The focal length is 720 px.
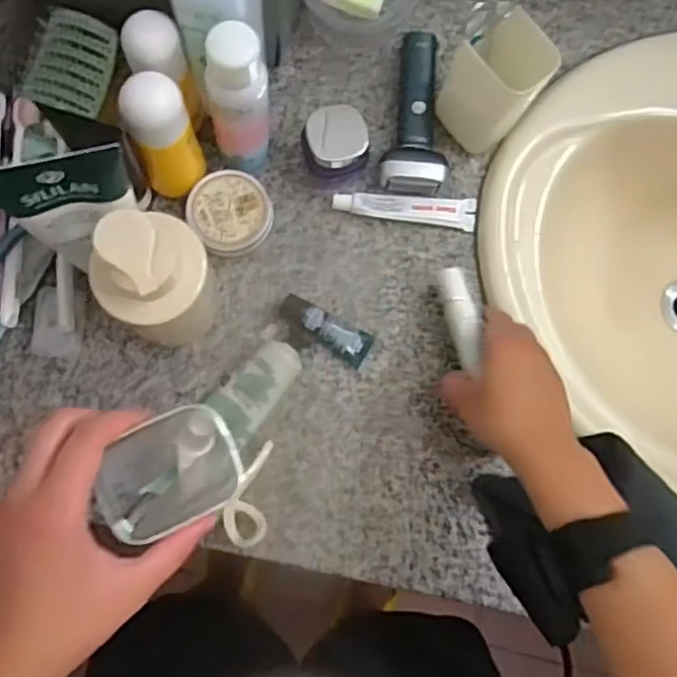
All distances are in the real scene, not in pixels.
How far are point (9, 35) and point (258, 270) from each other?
284 millimetres

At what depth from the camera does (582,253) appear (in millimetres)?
782

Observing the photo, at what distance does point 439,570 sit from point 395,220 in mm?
289

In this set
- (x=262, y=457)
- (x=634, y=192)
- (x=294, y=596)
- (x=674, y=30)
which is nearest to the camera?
(x=262, y=457)

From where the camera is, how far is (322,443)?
0.585 metres

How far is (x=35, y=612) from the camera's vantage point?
0.333 m

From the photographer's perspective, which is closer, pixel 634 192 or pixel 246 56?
pixel 246 56

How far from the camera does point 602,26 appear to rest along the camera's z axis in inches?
25.69

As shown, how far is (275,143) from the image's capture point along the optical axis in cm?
62.1

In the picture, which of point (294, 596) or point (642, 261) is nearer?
point (642, 261)

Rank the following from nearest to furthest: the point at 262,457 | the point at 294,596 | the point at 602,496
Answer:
the point at 602,496, the point at 262,457, the point at 294,596

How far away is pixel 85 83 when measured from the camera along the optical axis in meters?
0.605

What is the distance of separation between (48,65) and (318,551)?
1.544 ft

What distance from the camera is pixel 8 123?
55.4cm

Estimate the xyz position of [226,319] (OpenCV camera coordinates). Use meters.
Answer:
(-0.093, -0.016, 0.594)

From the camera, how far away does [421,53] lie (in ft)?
2.031

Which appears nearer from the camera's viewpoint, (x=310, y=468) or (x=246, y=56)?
(x=246, y=56)

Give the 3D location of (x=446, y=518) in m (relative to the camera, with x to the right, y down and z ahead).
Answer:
(0.086, 0.143, 0.586)

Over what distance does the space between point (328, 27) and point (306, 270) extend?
230 mm

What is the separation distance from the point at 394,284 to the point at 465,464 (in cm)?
15.9

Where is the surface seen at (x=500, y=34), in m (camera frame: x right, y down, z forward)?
(0.121, -0.227, 0.526)

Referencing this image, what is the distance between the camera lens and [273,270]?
0.606m

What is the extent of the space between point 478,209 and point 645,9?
0.260 meters
